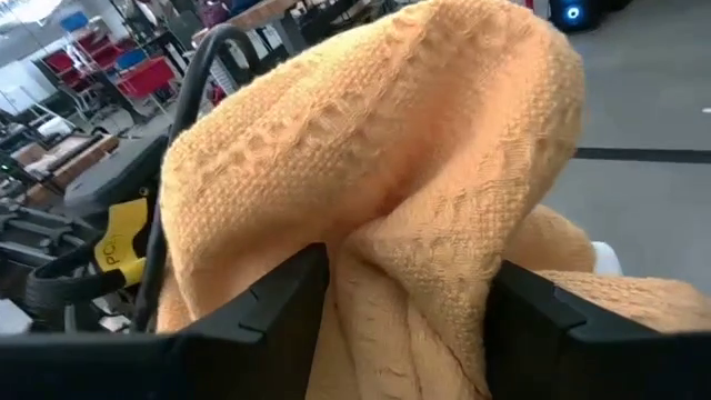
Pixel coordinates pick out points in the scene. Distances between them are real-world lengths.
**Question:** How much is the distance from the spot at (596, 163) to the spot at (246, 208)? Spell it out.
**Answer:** one hundred seventy centimetres

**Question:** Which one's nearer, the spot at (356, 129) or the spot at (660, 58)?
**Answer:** the spot at (356, 129)

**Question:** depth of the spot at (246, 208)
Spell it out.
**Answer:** eight centimetres

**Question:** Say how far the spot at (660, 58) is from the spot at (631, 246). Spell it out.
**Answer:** one hundred nineteen centimetres

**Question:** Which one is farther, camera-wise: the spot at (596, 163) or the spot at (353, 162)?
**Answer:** the spot at (596, 163)

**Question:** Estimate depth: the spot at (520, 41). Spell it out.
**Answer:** eight centimetres

